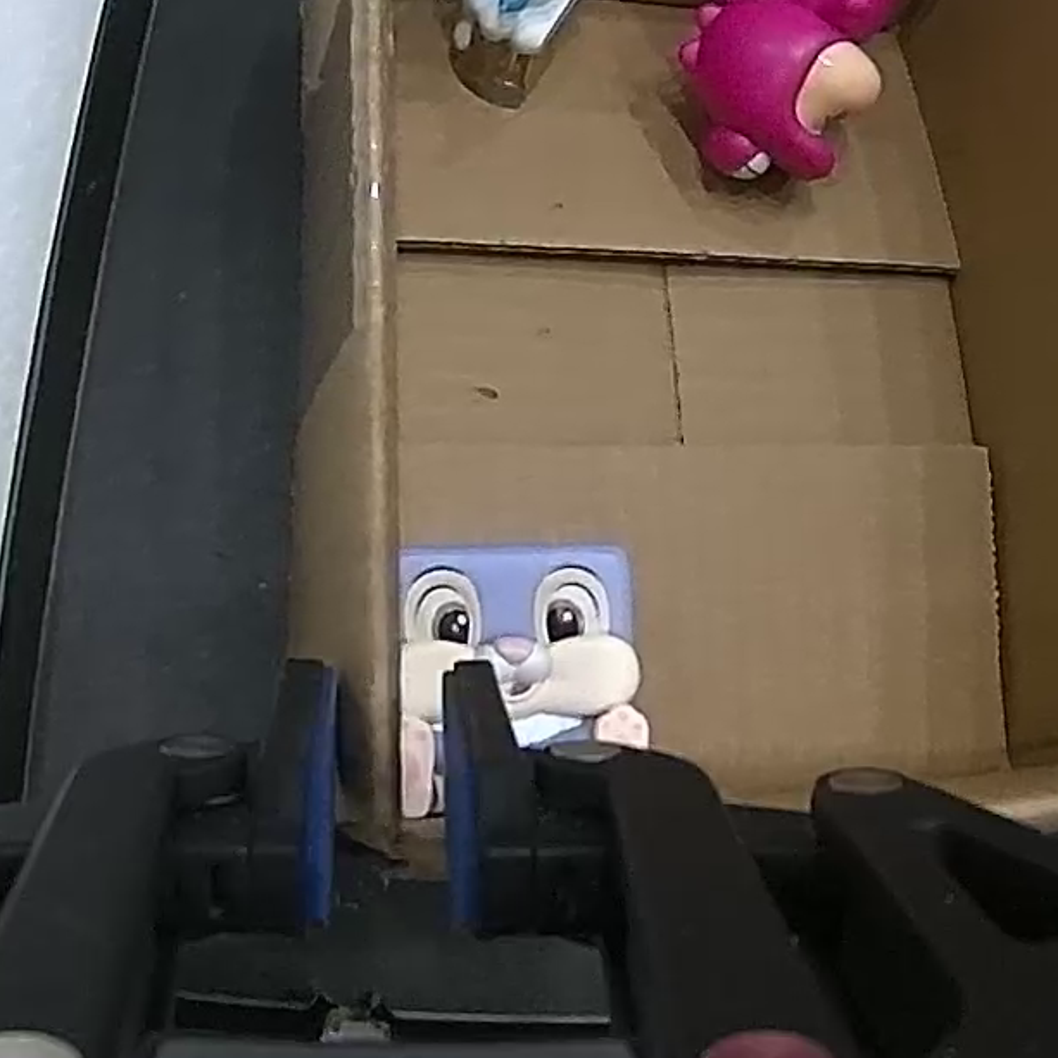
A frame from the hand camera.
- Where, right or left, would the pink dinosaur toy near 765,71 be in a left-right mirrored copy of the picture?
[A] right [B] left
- B
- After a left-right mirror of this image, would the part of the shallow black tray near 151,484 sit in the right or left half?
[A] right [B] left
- A
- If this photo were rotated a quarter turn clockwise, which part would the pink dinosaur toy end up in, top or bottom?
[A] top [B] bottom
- B
